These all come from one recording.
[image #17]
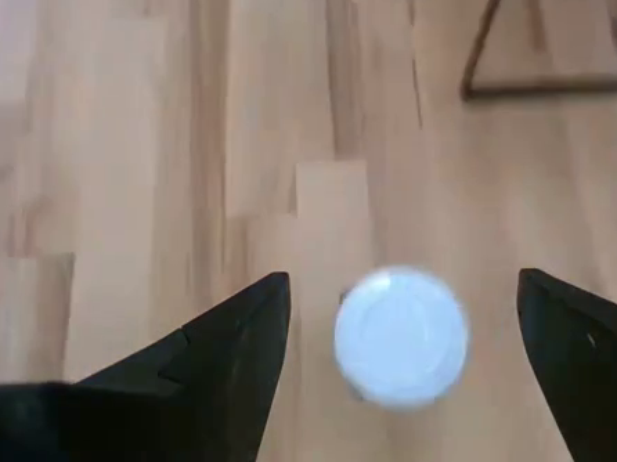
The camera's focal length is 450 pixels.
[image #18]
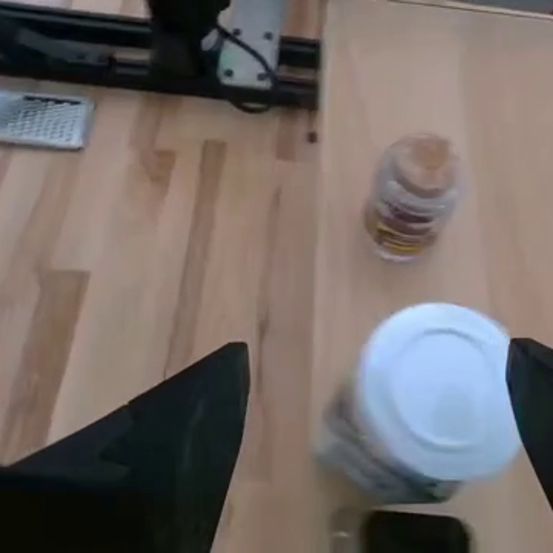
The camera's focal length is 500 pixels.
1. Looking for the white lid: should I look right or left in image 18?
right
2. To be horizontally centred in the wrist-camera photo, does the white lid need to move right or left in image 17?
left
